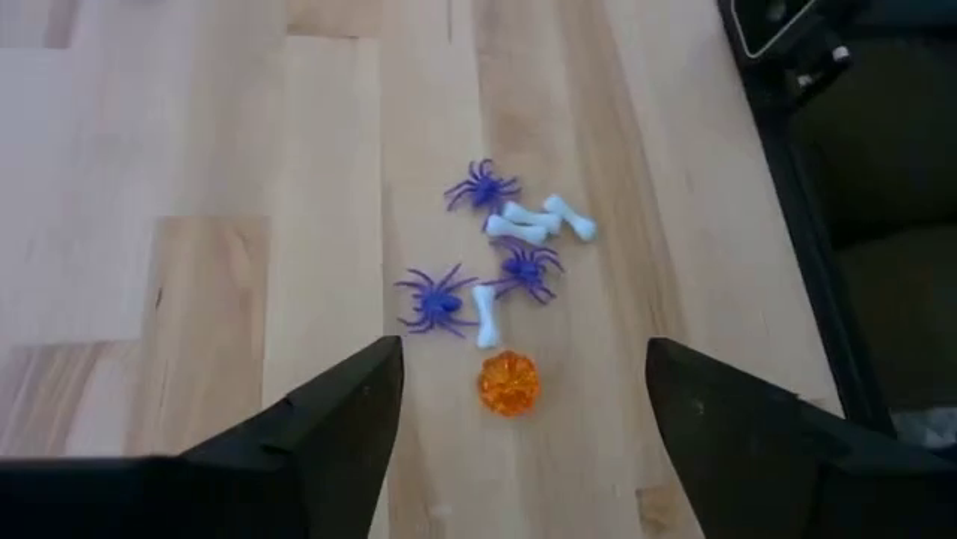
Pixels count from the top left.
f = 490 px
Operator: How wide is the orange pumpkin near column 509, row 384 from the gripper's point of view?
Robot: 23mm.
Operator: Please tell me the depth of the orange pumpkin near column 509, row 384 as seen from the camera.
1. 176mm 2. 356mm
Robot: 1
